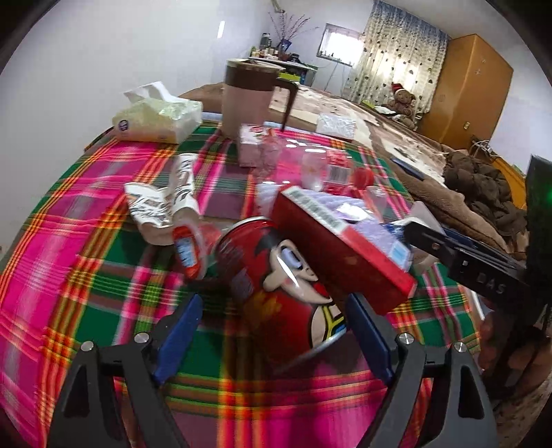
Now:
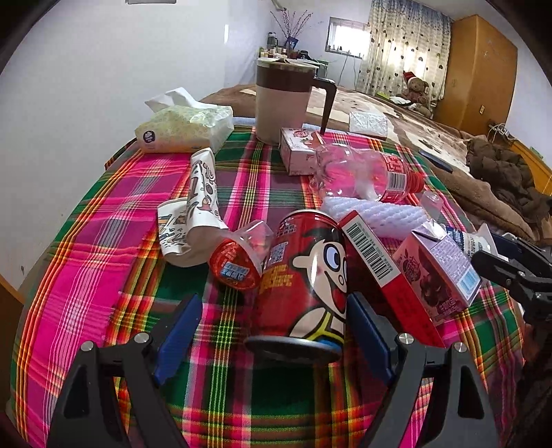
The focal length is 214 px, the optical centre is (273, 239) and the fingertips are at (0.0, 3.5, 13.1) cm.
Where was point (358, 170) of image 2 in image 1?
[300, 162]
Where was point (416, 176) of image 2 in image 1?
[366, 173]
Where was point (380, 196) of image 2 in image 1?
[320, 187]
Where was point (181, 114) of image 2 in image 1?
[152, 106]
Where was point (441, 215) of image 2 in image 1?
[391, 212]
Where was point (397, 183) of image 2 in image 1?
[338, 176]
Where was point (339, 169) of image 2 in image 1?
[281, 160]
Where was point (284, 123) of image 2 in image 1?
[247, 119]
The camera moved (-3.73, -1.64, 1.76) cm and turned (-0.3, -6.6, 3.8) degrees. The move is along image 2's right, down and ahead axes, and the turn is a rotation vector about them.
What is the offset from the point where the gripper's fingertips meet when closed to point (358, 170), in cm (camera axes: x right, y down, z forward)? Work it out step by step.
Same point in image 1: (300, 162)
Lens distortion: too large to triangulate
Depth ≈ 17.9 cm
Right of the camera ≈ 7.9 cm
Down from the camera ≈ -6.4 cm
Offset = (right, down, depth) - fingertips = (7.9, -6.4, 17.9) - (0.0, 3.5, 13.1) = (7.9, -9.9, 4.8) cm
Between the fingers? no
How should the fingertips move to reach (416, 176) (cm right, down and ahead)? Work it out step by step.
Same point in image 1: (366, 173)
Lens distortion: too large to triangulate
Depth ≈ 21.6 cm
Right of the camera ≈ 18.1 cm
Down from the camera ≈ -7.9 cm
Offset = (right, down, depth) - fingertips = (18.1, -7.9, 21.6) - (0.0, 3.5, 13.1) = (18.1, -11.4, 8.5) cm
Between the fingers? no
